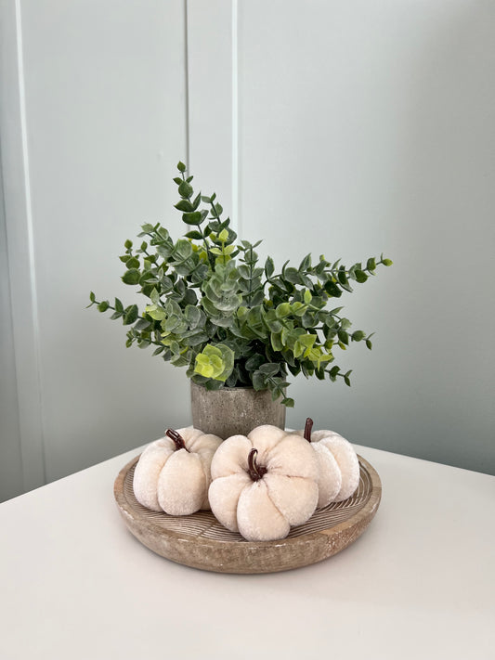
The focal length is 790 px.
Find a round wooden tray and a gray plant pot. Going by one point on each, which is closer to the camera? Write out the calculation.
Round wooden tray: pixel (238, 550), depth ~ 82.2 cm
Gray plant pot: pixel (234, 410), depth ~ 97.9 cm
Comparison: 82.2 < 97.9
Closer: round wooden tray
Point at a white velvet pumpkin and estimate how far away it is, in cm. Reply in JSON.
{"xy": [264, 483], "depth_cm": 84.4}
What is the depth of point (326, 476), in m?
0.903
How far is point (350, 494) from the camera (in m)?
0.933
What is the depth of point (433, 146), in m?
1.182
